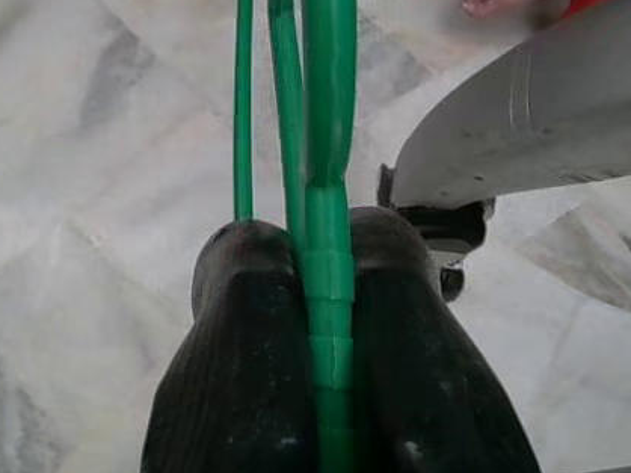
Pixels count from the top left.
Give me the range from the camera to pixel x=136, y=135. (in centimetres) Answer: 89.3
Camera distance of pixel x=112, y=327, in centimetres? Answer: 81.2
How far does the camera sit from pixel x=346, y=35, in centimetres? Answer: 6.5
